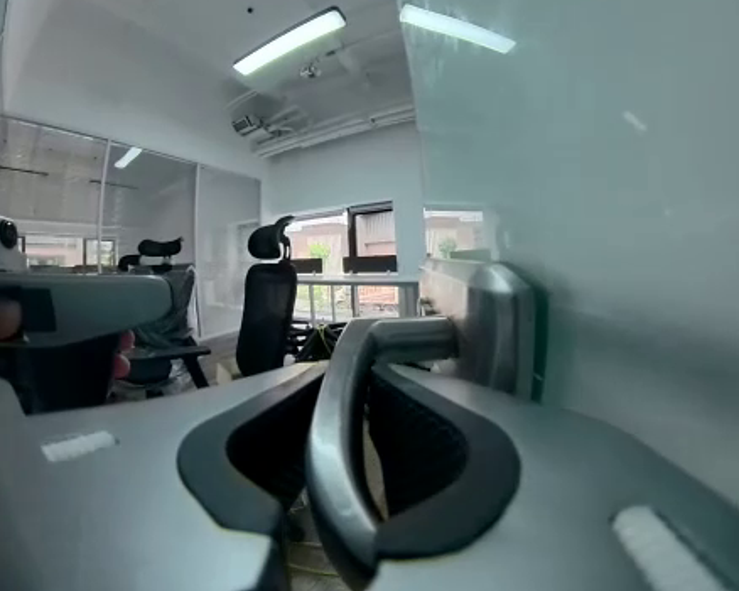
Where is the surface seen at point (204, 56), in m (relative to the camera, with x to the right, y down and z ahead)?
(-2.219, -3.047, 2.056)

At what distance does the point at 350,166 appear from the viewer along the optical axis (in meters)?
3.462

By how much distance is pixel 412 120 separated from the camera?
2956mm

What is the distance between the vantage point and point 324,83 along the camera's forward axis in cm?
298.3

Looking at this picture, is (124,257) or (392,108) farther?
(392,108)

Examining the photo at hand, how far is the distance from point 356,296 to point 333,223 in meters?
1.219

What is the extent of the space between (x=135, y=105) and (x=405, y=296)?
13.946ft

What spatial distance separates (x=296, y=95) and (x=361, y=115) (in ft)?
4.579

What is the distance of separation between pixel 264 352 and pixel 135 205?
117.54 inches

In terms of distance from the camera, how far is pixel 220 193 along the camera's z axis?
323.0cm

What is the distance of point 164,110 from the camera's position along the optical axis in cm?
215.6

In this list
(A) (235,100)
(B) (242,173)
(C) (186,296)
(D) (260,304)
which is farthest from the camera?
(B) (242,173)

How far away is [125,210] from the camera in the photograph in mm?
2154

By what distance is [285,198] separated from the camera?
13.151ft

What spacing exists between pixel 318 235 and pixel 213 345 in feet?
7.713

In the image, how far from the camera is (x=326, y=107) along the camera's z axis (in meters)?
3.247

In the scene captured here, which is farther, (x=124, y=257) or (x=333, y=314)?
(x=333, y=314)

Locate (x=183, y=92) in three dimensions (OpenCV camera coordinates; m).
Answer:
(-2.590, -2.648, 2.269)

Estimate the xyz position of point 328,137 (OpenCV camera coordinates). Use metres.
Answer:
(-0.617, -2.334, 3.296)

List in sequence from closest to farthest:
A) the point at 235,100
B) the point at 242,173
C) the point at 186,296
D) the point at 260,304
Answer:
the point at 260,304 < the point at 186,296 < the point at 235,100 < the point at 242,173

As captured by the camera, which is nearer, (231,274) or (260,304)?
(260,304)

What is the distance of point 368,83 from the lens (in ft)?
9.474

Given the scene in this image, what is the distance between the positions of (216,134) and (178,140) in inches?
26.38
